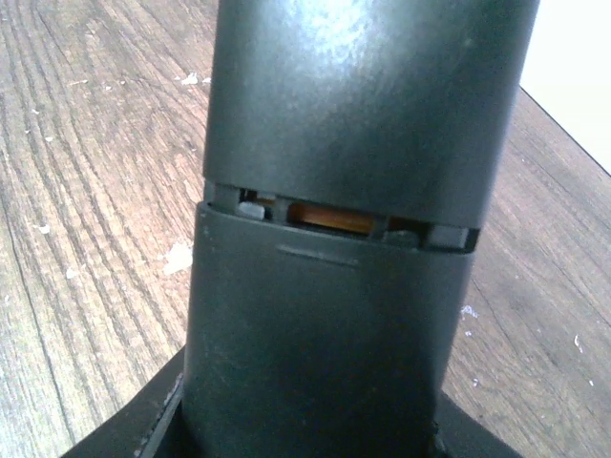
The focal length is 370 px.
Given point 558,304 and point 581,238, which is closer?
point 558,304

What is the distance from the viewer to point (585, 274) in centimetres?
31.8

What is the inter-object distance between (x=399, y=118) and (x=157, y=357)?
7.54 inches

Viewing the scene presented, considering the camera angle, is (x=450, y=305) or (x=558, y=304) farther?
(x=558, y=304)

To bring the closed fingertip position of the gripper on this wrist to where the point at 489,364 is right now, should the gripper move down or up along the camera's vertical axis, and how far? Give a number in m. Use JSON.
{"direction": "down", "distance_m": 0.057}

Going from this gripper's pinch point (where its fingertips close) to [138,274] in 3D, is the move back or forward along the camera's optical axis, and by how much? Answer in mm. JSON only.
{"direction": "forward", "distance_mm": 122}

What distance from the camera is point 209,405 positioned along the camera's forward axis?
61 mm

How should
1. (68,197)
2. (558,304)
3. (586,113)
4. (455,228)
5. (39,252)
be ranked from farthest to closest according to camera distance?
(586,113) → (558,304) → (68,197) → (39,252) → (455,228)

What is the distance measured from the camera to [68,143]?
247 millimetres

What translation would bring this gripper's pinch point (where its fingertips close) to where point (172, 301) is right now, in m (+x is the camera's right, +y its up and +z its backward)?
(-0.078, -0.008, -0.120)

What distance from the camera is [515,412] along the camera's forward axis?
23.8 centimetres

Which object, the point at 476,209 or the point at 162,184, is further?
the point at 162,184

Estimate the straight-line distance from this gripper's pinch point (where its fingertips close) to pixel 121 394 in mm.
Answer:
139

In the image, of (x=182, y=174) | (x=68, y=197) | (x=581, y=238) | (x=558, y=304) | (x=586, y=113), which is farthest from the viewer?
(x=586, y=113)

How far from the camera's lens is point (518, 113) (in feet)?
1.373

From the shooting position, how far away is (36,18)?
11.57 inches

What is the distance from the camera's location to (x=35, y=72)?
0.268 meters

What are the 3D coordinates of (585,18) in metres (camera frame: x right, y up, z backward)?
(0.308, 0.230, -0.404)

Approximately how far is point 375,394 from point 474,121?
4.6 centimetres

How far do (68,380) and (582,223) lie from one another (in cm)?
42.6

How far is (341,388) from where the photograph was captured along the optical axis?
2.38 inches

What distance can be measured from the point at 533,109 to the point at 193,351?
493 millimetres

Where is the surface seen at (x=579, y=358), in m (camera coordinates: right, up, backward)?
(0.204, -0.096, -0.272)

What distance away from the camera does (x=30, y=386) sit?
6.99 inches

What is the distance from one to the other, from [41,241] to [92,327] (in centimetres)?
6.1

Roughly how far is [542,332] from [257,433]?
0.936ft

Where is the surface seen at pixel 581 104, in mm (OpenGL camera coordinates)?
(330, 148, -437)
